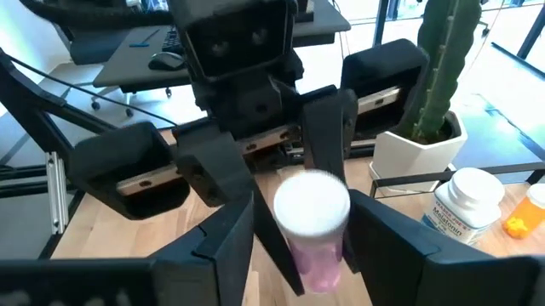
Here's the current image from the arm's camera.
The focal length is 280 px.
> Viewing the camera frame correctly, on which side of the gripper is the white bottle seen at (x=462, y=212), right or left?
Right
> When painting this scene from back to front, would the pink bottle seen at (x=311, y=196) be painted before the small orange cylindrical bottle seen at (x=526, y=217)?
No
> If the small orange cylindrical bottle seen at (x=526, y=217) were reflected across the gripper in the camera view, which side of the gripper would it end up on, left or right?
Left
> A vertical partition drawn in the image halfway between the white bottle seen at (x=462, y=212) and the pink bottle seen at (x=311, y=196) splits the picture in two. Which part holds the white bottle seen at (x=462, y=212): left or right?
Right
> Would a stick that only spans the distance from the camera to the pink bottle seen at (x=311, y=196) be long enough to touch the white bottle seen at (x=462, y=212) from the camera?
No
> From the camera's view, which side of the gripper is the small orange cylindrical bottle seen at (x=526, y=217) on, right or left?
Right
